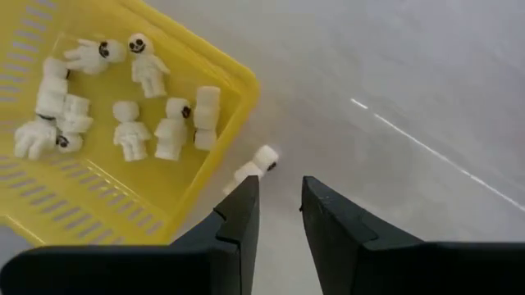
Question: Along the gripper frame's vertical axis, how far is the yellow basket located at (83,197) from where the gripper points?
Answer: Move the gripper 20 mm down.

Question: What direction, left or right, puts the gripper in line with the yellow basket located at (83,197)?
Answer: That's left.

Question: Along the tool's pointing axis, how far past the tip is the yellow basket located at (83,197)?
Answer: Approximately 28 mm.

